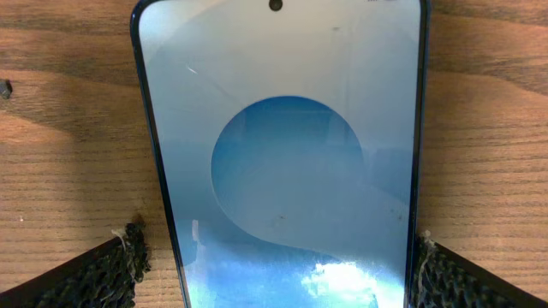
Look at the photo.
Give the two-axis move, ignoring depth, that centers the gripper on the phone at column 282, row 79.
0.1 inches to the right and 2.2 inches up
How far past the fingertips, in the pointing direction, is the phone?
0.4 inches
